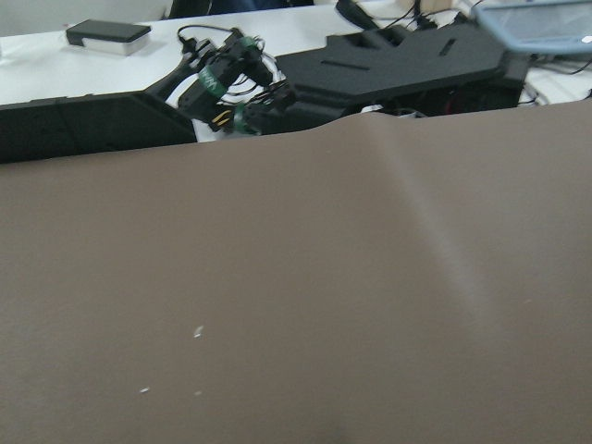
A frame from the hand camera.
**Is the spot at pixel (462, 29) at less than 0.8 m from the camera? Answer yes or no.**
Yes

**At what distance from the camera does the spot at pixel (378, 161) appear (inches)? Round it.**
14 in

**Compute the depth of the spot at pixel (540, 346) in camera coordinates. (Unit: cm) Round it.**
23 cm

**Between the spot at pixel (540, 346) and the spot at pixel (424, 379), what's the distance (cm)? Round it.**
7 cm

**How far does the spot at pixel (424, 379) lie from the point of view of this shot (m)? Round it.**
0.22 m

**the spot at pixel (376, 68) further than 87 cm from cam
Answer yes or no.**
No

